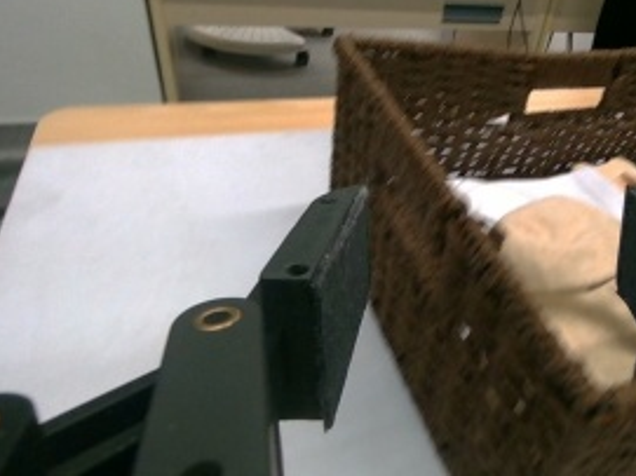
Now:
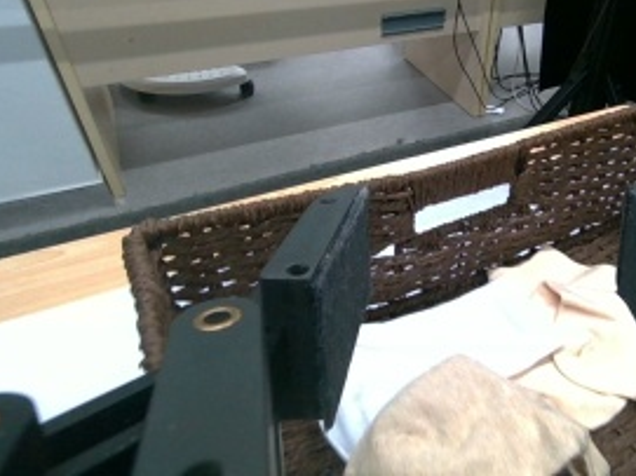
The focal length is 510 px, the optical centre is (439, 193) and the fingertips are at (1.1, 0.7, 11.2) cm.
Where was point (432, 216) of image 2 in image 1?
[541, 100]
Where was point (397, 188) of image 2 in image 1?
[524, 61]
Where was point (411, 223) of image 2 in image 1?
[525, 99]
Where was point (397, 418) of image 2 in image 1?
[519, 219]
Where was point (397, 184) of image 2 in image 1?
[524, 57]
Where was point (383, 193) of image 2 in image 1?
[513, 62]
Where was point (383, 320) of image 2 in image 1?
[487, 180]
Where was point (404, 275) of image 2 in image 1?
[512, 143]
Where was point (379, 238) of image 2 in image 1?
[499, 104]
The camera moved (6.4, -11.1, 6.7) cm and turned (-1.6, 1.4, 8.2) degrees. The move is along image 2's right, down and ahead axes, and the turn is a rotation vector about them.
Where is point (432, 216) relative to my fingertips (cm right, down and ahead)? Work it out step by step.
In image 1: (541, 100)
Lens distortion: small
Without the rotation = (541, 100) rotated by (1.6, -1.4, -8.2) degrees = (513, 73)
Disparity in y = 73 − 216 = -143 px
Pixels from centre = 73 − 193 = -120 px
Depth = (focal length × move down − pixels from centre × move ahead) / disparity = (510 × (-11.1) − (-120) × 6.7) / (-143) = (-5661 − (-804)) / (-143) = -4857 / (-143) = 34.0 cm
Right of the camera = (x − centre x) × depth / focal length = (432 − 439) × 34.0 / 510 = -0.5 cm
Down from the camera = (y − centre y) × depth / focal length = (216 − 193) × 34.0 / 510 = 1.5 cm
Offset = (right, down, depth) − fingertips = (-0.5, 1.5, 34.0) − (1.1, 0.7, 11.2) = (-1.6, 0.8, 22.8) cm
Would the fingertips close on that exact spot? no
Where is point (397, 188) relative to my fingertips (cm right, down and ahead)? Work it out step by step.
In image 1: (524, 61)
Lens distortion: small
Without the rotation = (524, 61) rotated by (1.6, -1.4, -8.2) degrees = (491, 36)
Disparity in y = 36 − 188 = -152 px
Pixels from centre = 36 − 193 = -157 px
Depth = (focal length × move down − pixels from centre × move ahead) / disparity = (510 × (-11.1) − (-157) × 6.7) / (-152) = (-5661 − (-1051.9)) / (-152) = -4609.1 / (-152) = 30.3 cm
Right of the camera = (x − centre x) × depth / focal length = (397 − 439) × 30.3 / 510 = -2.5 cm
Down from the camera = (y − centre y) × depth / focal length = (188 − 193) × 30.3 / 510 = -0.3 cm
Offset = (right, down, depth) − fingertips = (-2.5, -0.3, 30.3) − (1.1, 0.7, 11.2) = (-3.6, -1.0, 19.1) cm
Would the fingertips close on that exact spot? no
